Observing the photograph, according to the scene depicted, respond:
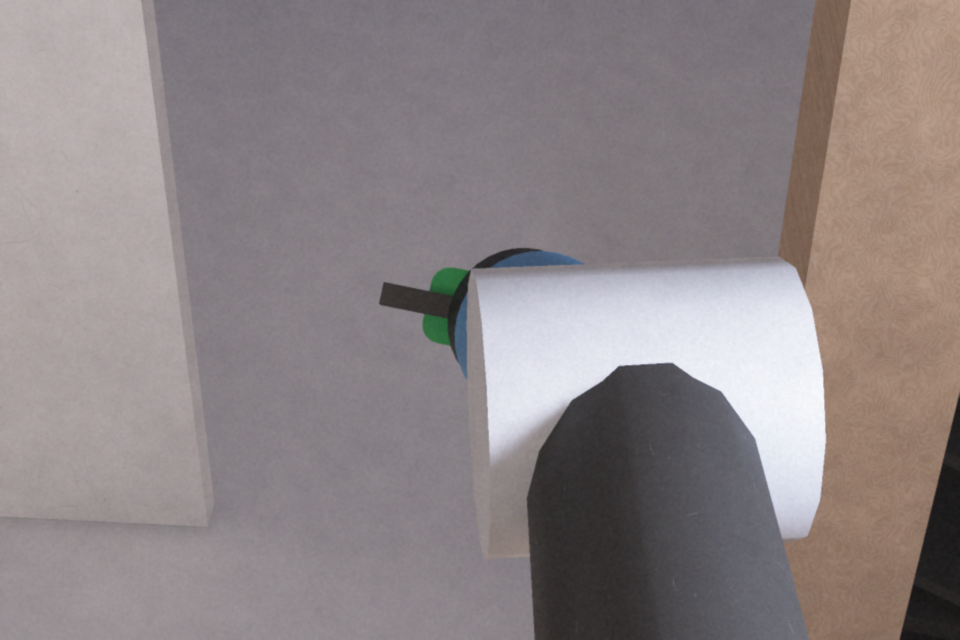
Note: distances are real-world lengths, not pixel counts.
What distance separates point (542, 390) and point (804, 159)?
793 mm

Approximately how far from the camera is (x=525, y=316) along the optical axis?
47.8cm

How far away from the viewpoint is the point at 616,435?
0.444m

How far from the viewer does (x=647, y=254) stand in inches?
99.39

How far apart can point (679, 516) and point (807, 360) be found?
86 millimetres

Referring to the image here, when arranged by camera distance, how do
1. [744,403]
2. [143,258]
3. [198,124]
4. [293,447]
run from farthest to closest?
1. [198,124]
2. [293,447]
3. [143,258]
4. [744,403]

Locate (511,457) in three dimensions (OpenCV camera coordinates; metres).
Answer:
(0.009, 0.039, 0.468)

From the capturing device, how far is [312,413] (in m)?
2.225

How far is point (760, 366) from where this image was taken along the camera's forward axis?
0.473 m

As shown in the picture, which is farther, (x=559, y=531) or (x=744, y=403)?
(x=744, y=403)

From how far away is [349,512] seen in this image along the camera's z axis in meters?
2.076

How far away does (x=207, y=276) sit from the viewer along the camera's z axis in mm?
2469

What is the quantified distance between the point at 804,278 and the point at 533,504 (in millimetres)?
767

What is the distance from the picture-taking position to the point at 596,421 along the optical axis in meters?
0.454

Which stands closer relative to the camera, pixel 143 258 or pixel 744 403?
pixel 744 403

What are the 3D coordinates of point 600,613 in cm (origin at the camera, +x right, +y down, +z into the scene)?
(2.8, 6.9, 38.9)

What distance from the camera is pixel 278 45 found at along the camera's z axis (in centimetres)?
303.9

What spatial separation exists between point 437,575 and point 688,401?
1.564m

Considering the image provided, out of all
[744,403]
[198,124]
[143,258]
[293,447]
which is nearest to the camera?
[744,403]

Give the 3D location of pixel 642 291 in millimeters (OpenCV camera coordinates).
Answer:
(48, -8, 488)

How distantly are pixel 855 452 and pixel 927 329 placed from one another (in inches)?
5.00

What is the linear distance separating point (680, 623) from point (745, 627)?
0.050ft

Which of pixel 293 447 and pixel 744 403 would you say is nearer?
pixel 744 403
